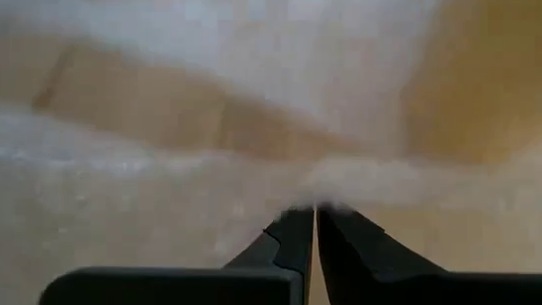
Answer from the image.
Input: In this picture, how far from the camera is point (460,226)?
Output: 14.6cm
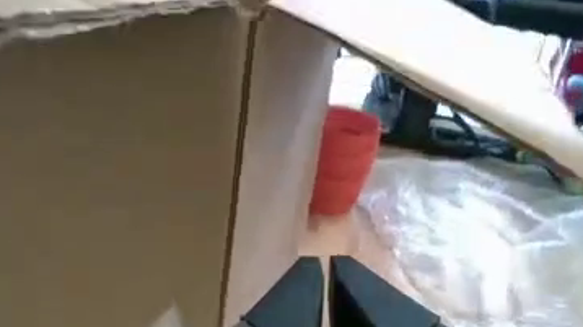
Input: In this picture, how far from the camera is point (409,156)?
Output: 68.8cm
